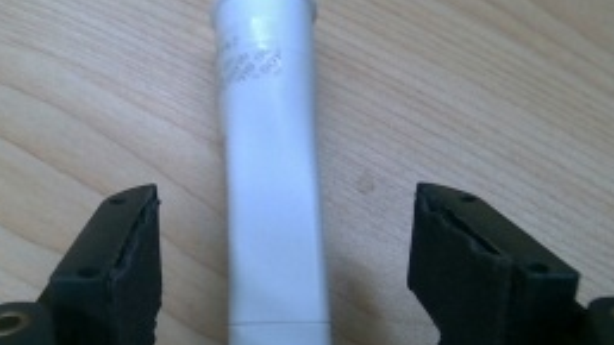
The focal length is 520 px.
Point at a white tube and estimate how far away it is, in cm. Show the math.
Pixel: (265, 5)
Edge pixels: (230, 184), (317, 180)
Span in pixels = √((317 - 230)² + (184 - 180)²) = 87 px
Physical span ≈ 1.8 cm
Depth = focal length × physical span / span in pixels = 520 × 1.8 / 87 = 10.8 cm
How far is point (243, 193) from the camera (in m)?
0.10
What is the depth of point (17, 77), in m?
0.14
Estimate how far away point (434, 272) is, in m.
0.09
